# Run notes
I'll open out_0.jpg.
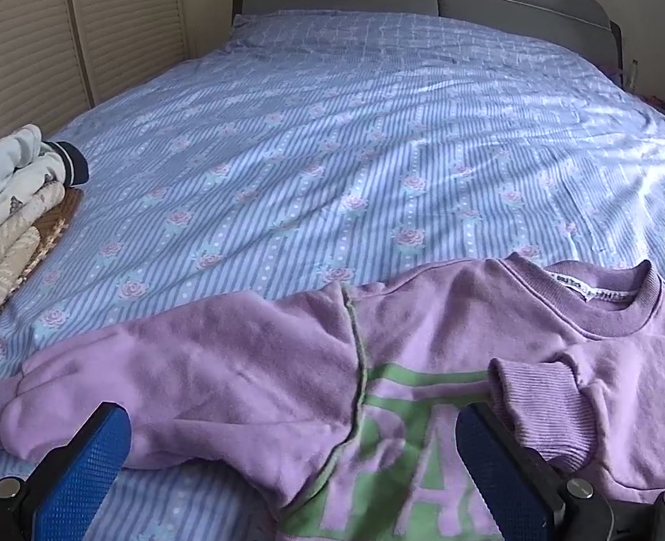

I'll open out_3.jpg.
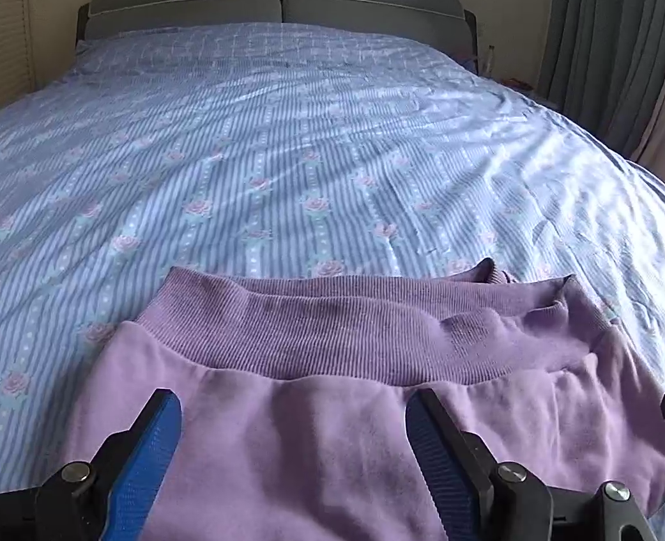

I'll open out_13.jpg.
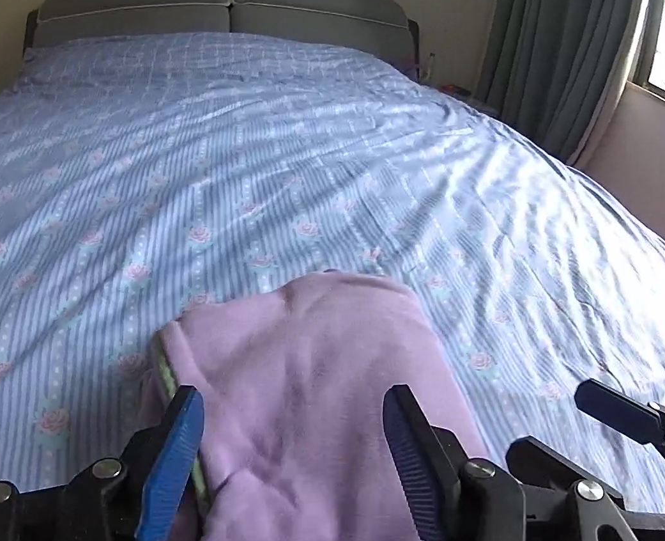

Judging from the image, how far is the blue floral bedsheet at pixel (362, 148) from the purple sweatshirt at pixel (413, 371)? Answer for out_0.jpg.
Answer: They're about 28.9 centimetres apart.
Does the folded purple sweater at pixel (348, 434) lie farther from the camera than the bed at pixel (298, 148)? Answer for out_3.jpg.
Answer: No.
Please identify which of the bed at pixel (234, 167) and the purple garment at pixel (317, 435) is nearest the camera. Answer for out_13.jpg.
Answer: The purple garment is nearer.
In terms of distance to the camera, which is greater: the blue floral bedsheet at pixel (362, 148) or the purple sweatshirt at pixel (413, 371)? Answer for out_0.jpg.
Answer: The blue floral bedsheet lies farther out.
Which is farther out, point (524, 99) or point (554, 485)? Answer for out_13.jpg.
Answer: The more distant is point (524, 99).
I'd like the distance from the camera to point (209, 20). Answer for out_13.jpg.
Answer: Somewhere near 138.8 centimetres.
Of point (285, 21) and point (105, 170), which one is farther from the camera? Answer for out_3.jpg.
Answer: Point (285, 21), I'd say.
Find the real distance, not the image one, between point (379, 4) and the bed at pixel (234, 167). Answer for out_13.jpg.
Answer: About 174.6 centimetres, straight-line.
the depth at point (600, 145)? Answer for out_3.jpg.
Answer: Depth: 85.2 centimetres.
